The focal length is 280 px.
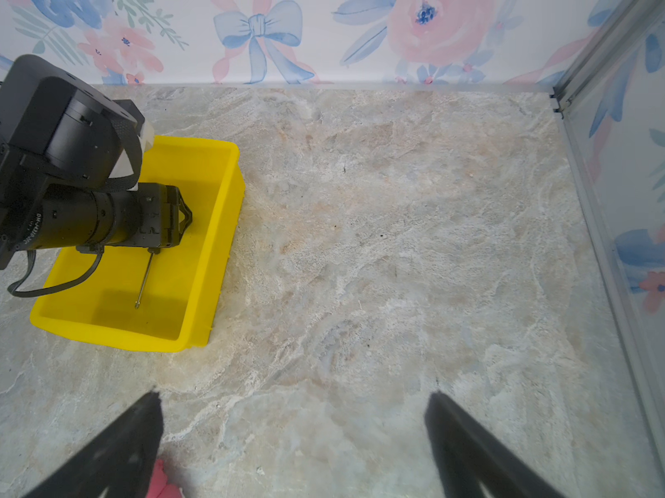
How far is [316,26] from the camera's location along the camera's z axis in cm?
44.0

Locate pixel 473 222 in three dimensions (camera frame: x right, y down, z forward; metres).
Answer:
(0.181, -0.033, 0.397)

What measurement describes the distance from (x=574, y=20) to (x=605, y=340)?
0.411m

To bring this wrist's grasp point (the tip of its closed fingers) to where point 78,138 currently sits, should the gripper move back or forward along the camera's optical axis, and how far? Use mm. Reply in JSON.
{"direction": "forward", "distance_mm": 75}

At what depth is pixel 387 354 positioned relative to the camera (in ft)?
1.084

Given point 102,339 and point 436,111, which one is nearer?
point 102,339

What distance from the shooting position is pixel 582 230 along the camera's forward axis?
39.6cm

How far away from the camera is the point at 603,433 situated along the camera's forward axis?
31.4cm

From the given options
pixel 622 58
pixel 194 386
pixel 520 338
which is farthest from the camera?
pixel 622 58

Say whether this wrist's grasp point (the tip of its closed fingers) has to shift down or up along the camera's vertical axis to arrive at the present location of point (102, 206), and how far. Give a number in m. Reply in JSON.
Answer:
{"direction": "up", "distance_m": 0.086}

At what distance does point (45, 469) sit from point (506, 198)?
0.635m

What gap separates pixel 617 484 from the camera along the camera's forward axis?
0.299m

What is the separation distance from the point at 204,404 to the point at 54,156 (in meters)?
0.265

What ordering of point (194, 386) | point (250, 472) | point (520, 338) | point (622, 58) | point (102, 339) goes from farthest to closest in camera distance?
point (622, 58), point (520, 338), point (194, 386), point (250, 472), point (102, 339)

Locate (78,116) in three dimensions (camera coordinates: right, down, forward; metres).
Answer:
(-0.169, -0.083, 0.164)

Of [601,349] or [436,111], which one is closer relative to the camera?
[601,349]

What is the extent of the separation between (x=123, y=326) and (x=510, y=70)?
690 mm

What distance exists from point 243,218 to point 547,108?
489mm

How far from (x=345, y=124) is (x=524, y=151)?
262 mm

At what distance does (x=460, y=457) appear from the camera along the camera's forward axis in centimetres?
8.3

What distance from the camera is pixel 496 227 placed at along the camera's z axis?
0.395 meters

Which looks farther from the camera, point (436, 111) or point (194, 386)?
point (436, 111)

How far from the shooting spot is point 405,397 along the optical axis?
1.033ft

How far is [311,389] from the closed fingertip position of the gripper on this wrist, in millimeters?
240

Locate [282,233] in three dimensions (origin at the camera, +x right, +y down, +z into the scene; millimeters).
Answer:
(-72, -20, 382)

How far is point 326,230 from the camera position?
38.6 cm

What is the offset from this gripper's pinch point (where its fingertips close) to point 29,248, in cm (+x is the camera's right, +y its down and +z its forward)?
(-20.5, -5.0, 8.1)
